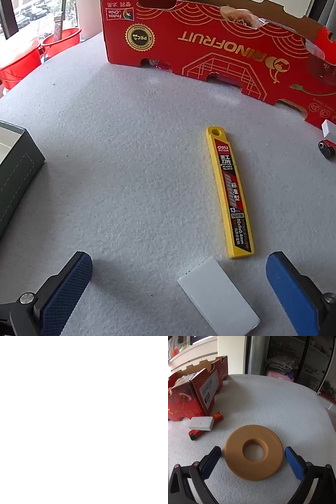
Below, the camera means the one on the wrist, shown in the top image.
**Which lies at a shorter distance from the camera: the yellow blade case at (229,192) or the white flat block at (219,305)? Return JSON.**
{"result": "white flat block"}

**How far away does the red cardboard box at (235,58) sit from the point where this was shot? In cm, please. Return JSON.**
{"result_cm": 16.1}

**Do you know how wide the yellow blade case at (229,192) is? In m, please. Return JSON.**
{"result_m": 0.017}

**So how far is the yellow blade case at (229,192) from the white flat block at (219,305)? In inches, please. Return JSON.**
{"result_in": 2.7}

